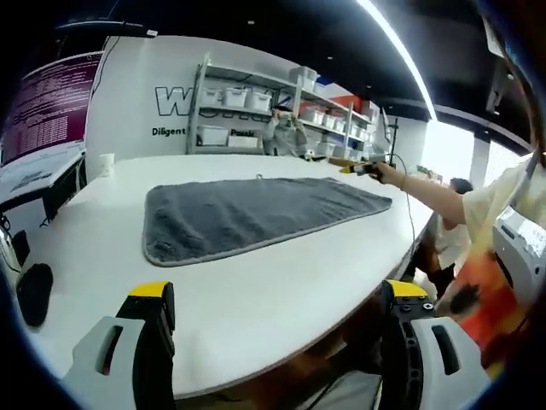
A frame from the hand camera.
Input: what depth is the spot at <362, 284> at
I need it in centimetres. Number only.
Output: 19.9
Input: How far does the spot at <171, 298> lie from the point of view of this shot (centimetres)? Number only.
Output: 9.3
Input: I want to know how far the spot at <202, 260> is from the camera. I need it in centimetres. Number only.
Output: 20.3
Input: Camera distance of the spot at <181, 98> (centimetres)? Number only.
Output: 208.0
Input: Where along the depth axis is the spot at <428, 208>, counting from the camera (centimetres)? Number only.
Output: 62.1
